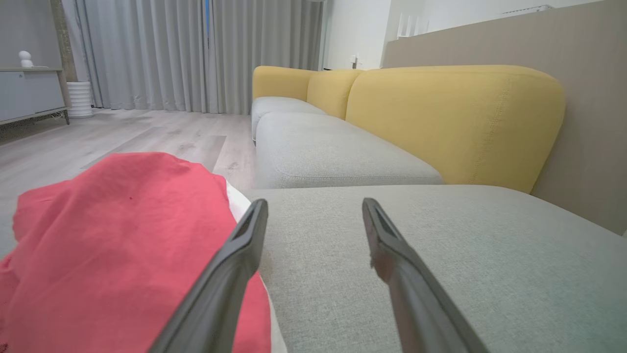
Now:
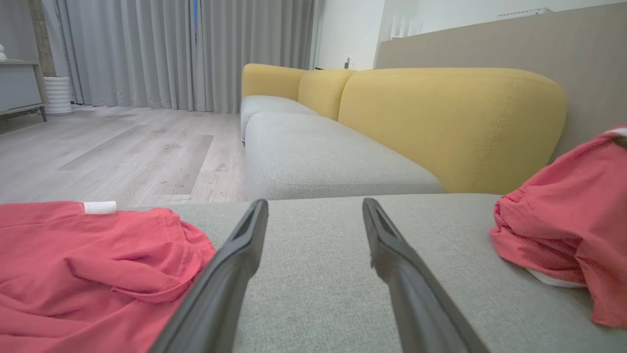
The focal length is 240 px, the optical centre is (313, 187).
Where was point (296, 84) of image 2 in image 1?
[305, 84]
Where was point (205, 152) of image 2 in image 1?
[218, 152]
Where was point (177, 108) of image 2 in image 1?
[191, 110]
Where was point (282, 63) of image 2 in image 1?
[291, 64]
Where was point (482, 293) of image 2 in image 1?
[458, 259]
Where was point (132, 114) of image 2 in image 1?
[148, 116]
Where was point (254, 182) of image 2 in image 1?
[264, 175]
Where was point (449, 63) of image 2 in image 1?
[454, 60]
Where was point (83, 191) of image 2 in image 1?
hidden
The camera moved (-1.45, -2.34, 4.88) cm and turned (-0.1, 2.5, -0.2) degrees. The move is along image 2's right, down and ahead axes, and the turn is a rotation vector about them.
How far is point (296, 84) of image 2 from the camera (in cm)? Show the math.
Same point in image 1: (305, 84)
Lens distortion: small
Corrected for the turn = (305, 84) rotated by (0.1, -2.5, 0.2) degrees = (295, 83)
Shift in x = 295 − 296 = -1 px, too small to triangulate
Estimated depth ≈ 259.2 cm
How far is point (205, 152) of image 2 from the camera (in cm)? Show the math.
Same point in image 1: (218, 152)
Lens distortion: small
Corrected for the turn = (218, 152) rotated by (0.1, -2.5, 0.2) degrees = (206, 151)
Shift in x = 206 − 205 = 1 px, too small to triangulate
Estimated depth ≈ 170.2 cm
